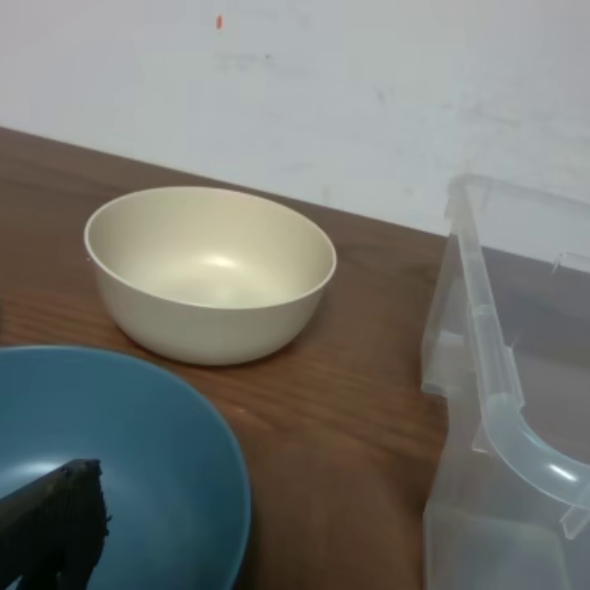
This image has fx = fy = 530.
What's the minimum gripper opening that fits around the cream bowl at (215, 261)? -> 14.8 cm.
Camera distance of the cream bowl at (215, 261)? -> 43.9 cm.
